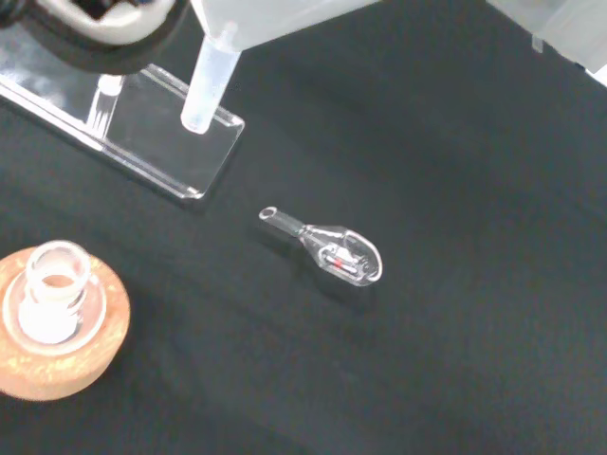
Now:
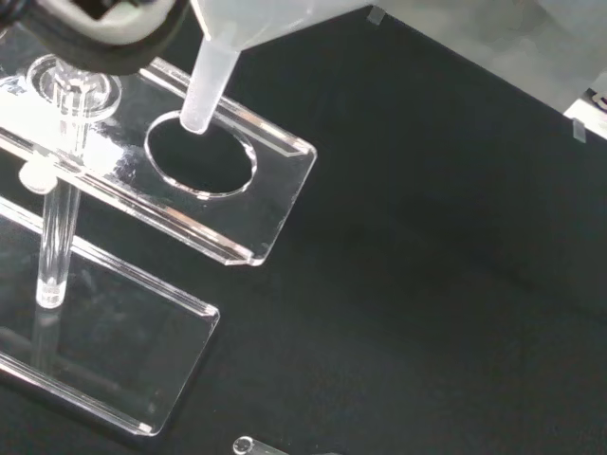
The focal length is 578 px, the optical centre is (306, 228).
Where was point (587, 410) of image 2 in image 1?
[535, 240]
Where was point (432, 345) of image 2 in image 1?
[414, 176]
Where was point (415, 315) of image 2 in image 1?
[400, 153]
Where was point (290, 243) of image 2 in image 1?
[298, 84]
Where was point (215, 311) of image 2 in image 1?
[240, 122]
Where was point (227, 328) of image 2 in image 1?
[250, 136]
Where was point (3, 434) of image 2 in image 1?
[80, 178]
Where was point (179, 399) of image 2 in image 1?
[216, 178]
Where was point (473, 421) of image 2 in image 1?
[445, 232]
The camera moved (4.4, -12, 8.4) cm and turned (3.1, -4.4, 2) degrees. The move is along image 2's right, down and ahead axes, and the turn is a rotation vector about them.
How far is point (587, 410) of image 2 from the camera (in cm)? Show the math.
In image 1: (535, 240)
Lens distortion: small
Corrected for the turn = (535, 240) rotated by (-3.1, 4.4, -2) degrees = (590, 263)
Parallax in y = 263 - 410 = -147 px
Pixels from centre = 263 - 228 = 35 px
Depth = (focal length * move down - pixels from centre * move ahead) / parallax = (578 * (-12) - 35 * 8.4) / (-147) = (-6936 - 294) / (-147) = -7230 / (-147) = 49.2 cm
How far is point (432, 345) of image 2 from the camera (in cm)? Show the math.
In image 1: (414, 176)
Lens distortion: small
Corrected for the turn = (414, 176) rotated by (-3.1, 4.4, -2) degrees = (459, 202)
Parallax in y = 202 - 345 = -143 px
Pixels from centre = 202 - 228 = -26 px
Depth = (focal length * move down - pixels from centre * move ahead) / parallax = (578 * (-12) - (-26) * 8.4) / (-143) = (-6936 - (-218.4)) / (-143) = -6717.6 / (-143) = 47.0 cm
